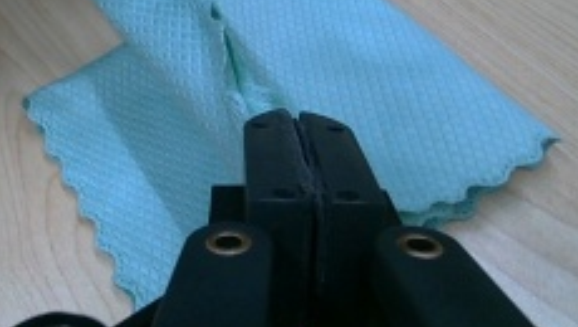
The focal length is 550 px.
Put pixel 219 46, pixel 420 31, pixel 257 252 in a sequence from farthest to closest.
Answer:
pixel 420 31
pixel 219 46
pixel 257 252

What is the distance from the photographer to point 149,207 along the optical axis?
0.165 meters

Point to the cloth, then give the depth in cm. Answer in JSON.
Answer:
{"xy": [345, 54], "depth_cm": 19.4}

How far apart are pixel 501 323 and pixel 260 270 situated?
0.026 meters

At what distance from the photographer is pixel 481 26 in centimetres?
19.8

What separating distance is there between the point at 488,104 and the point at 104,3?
0.125 m

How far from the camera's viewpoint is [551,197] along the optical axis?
16.1cm

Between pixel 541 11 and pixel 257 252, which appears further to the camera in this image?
pixel 541 11

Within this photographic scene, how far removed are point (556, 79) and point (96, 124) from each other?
6.06 inches

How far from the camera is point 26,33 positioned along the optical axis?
21.2 centimetres

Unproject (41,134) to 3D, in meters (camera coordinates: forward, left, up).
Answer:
(0.184, 0.087, 0.010)

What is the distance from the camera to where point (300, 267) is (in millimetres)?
78

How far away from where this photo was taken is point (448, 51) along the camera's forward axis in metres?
0.191

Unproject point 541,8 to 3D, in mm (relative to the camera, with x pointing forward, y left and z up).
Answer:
(202, -91, 56)

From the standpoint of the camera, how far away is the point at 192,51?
149 mm

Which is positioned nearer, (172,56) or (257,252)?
(257,252)

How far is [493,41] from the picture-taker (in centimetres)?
19.4

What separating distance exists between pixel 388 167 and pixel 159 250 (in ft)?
0.234
